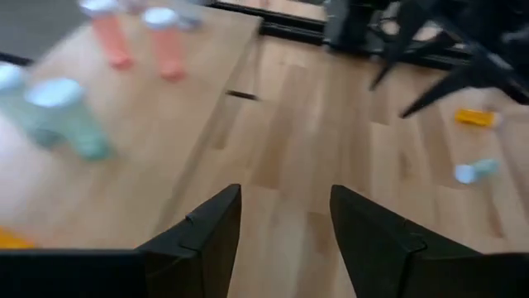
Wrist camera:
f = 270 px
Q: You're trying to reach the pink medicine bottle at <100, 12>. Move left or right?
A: left
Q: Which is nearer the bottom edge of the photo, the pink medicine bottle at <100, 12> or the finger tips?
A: the finger tips
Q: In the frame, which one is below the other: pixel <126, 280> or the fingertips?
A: pixel <126, 280>
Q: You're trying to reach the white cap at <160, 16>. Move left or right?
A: left
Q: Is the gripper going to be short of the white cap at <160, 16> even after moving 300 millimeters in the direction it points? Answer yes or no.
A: no
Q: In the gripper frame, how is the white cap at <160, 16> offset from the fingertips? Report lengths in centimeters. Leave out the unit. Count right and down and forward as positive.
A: [-10.1, -8.6, 15.5]
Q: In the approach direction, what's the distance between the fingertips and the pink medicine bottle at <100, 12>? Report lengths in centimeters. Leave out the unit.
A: 16.0
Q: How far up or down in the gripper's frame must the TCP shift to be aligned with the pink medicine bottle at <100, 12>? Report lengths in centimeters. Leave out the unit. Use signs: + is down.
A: -9.0
